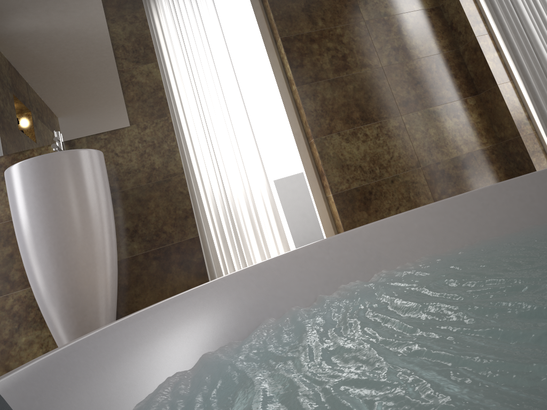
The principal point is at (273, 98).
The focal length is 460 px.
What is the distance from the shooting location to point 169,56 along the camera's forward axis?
2845 mm

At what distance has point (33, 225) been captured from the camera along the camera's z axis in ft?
6.75

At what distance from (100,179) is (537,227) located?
6.12ft

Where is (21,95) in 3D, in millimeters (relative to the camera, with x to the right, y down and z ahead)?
(-1429, -17, 2619)

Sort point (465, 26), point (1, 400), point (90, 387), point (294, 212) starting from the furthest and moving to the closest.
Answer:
1. point (294, 212)
2. point (465, 26)
3. point (90, 387)
4. point (1, 400)

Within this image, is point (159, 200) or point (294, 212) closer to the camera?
point (159, 200)

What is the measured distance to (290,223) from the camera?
5257 mm

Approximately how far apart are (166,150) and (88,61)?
72 cm

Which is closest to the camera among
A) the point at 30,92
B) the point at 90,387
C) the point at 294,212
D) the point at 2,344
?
the point at 90,387

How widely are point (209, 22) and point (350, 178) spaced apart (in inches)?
52.4

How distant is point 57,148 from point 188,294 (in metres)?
1.68

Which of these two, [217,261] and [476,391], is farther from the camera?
[217,261]

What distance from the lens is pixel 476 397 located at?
0.44 m

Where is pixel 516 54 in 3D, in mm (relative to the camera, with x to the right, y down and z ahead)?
(1463, -269, 2776)

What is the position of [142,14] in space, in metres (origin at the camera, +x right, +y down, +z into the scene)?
(-0.83, -0.54, 2.93)

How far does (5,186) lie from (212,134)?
1136 millimetres

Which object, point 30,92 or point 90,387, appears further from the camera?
point 30,92

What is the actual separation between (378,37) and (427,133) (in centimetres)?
74

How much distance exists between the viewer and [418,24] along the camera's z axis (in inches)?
131

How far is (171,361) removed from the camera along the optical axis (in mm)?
873

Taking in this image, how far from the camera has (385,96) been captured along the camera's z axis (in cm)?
308

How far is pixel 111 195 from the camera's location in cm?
255

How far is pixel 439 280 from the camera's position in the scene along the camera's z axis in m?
0.95
